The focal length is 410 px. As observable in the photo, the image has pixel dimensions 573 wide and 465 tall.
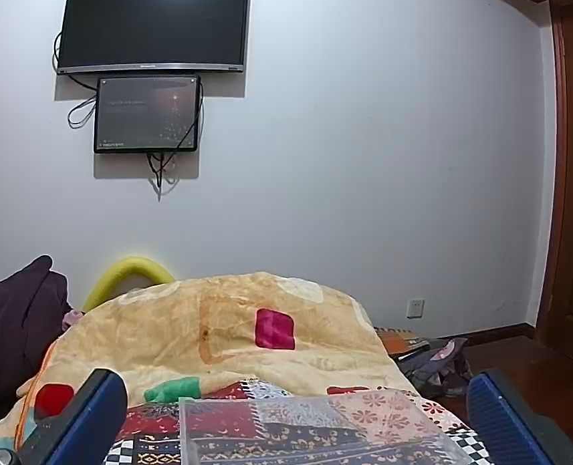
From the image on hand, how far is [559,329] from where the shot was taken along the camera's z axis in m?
1.877

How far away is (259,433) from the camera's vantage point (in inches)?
16.93

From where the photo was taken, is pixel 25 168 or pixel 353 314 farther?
pixel 25 168

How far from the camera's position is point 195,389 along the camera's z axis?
609mm

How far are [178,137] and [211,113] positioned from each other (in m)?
0.180

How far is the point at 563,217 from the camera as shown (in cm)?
190.0

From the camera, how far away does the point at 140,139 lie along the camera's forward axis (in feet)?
4.642

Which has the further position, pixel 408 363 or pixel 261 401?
pixel 408 363

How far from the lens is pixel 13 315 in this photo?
0.744 metres

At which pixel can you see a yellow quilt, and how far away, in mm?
(224,331), 796 mm

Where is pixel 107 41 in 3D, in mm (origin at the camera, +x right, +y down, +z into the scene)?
(-670, -725, 1322)

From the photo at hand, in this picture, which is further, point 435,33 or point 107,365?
point 435,33

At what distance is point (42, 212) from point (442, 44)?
1.930 metres

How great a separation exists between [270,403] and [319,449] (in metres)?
0.092

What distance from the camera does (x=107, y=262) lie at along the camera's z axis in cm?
152.0

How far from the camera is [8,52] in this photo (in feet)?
4.186

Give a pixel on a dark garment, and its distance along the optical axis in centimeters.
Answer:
(9, 326), 71.7 centimeters

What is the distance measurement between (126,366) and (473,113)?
187.9cm

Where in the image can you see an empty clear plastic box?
[303,458]

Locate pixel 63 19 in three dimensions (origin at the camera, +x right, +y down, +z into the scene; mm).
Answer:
(-856, -831, 1258)
